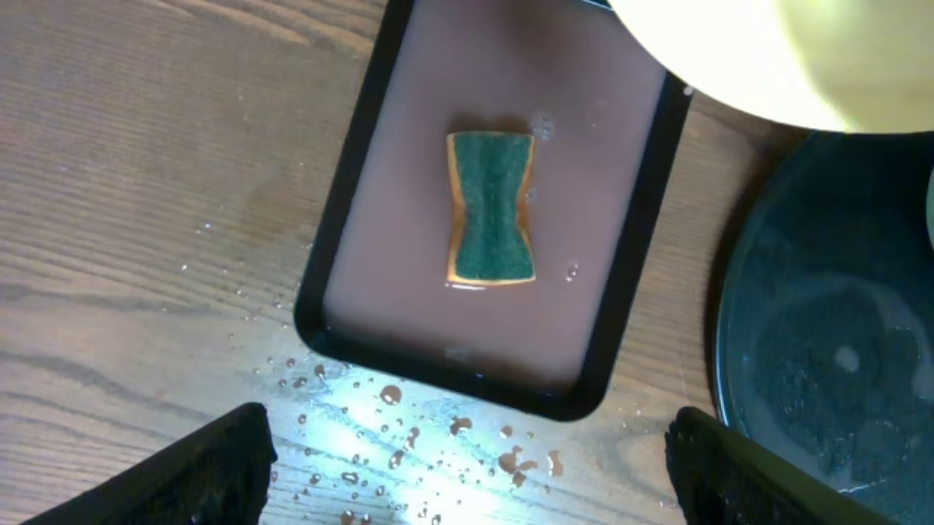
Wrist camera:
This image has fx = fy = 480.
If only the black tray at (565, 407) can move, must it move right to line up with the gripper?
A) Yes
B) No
B

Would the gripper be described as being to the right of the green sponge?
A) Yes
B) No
B

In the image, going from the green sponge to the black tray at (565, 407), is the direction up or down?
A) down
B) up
A

